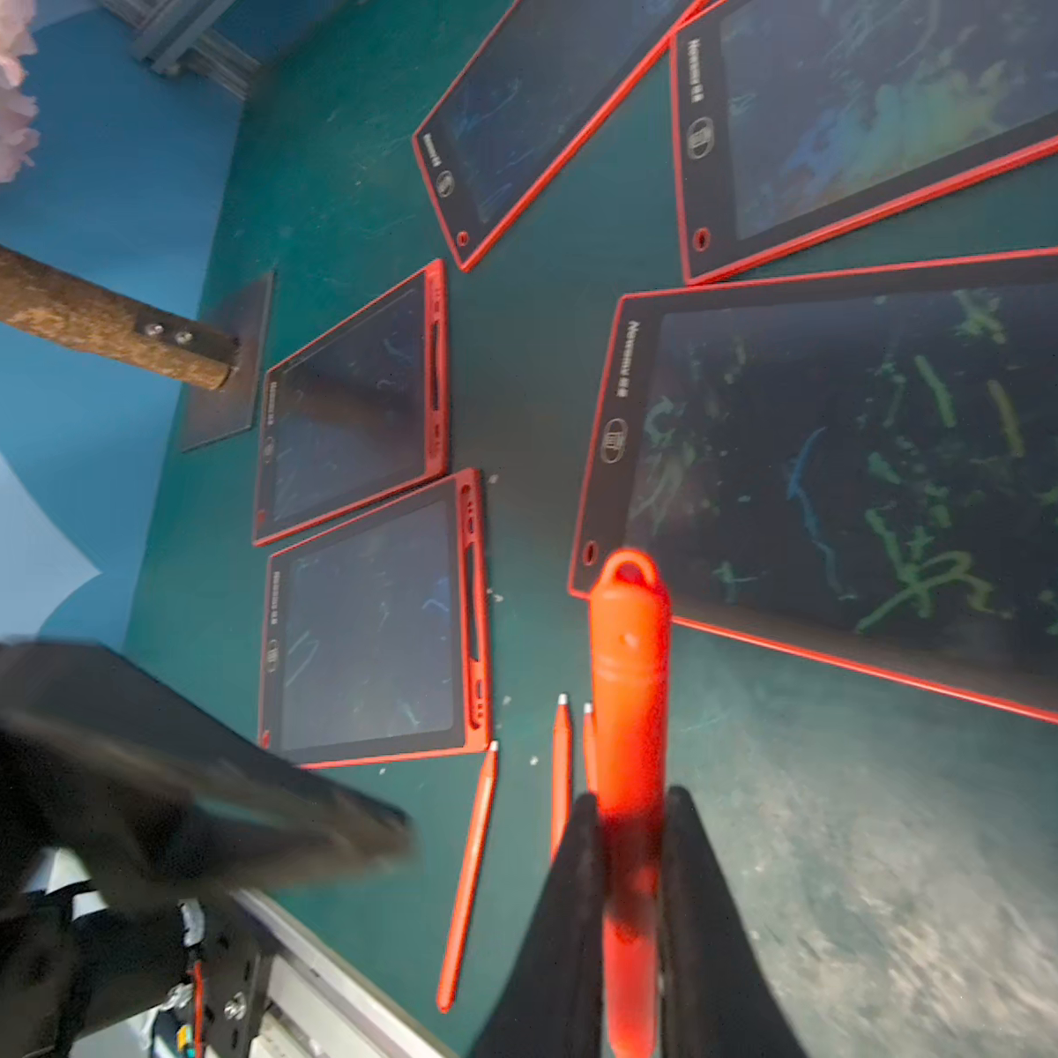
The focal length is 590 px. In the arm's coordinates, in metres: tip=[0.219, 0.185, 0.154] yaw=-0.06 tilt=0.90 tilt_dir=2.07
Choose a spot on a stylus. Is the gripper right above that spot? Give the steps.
Stylus: pixel (628, 659)
Spot straight below the gripper: (622, 834)
Offset right in the picture ≈ 0.012 m
Offset up in the picture ≈ 0.025 m
Picture right, in the arm's axes = (cos(yaw), sin(yaw)) = (cos(-0.06), sin(-0.06)) = (0.998, -0.060)
Picture up, in the arm's axes = (-sin(yaw), cos(yaw)) = (0.060, 0.998)
Move = offset right × picture right + offset up × picture up = 0.012 × (0.998, -0.060) + 0.025 × (0.060, 0.998) = (0.013, 0.024) m
New position = tip + move = (0.219, 0.185) + (0.013, 0.024) = (0.232, 0.209) m
Length of the move = √(0.013² + 0.024²) = 0.027 m
Lined up (within 0.02 m)? 0.027 ≥ 0.02, so no
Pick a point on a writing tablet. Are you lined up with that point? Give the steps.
Writing tablet: pixel (899, 486)
Spot straight below the gripper: (622, 834)
Offset right in the picture ≈ 0.027 m
Offset up in the picture ≈ 0.085 m
Picture right, in the arm's axes = (cos(yaw), sin(yaw)) = (cos(-0.06), sin(-0.06)) = (0.998, -0.060)
Picture up, in the arm's axes = (-sin(yaw), cos(yaw)) = (0.060, 0.998)
Move = offset right × picture right + offset up × picture up = 0.027 × (0.998, -0.060) + 0.085 × (0.060, 0.998) = (0.032, 0.083) m
New position = tip + move = (0.219, 0.185) + (0.032, 0.083) = (0.251, 0.268) m
Length of the move = √(0.032² + 0.083²) = 0.089 m
Lined up (within 0.02 m)? 0.089 ≥ 0.02, so no
